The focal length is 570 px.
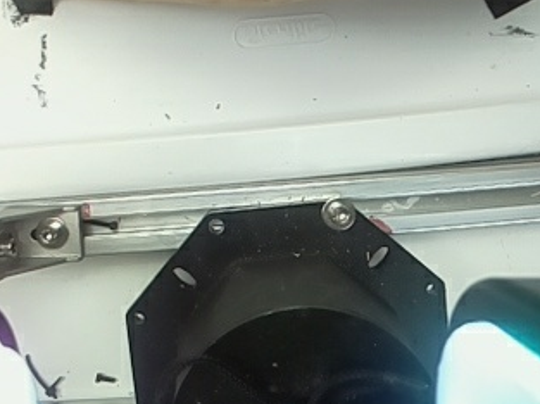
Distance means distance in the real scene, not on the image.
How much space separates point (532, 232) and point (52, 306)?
0.265m

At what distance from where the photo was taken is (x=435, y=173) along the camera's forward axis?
30.4 cm

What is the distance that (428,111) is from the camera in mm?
297

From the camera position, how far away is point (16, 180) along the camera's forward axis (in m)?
0.293

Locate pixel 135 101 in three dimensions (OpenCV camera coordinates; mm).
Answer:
(-70, -52, 290)

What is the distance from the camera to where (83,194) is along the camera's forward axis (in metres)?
0.296

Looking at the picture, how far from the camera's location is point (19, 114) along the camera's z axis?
0.286m

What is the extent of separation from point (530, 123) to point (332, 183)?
0.351 ft

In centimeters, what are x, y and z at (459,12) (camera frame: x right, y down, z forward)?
(9.9, -9.7, 29.2)

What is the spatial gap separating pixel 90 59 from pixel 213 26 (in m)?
0.066

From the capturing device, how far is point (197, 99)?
29.1 centimetres

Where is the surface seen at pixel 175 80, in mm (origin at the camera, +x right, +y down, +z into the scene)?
(-49, -62, 289)

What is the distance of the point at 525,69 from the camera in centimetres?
29.8

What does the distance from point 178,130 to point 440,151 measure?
135mm

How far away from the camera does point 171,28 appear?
285mm

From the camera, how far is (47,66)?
0.284 meters
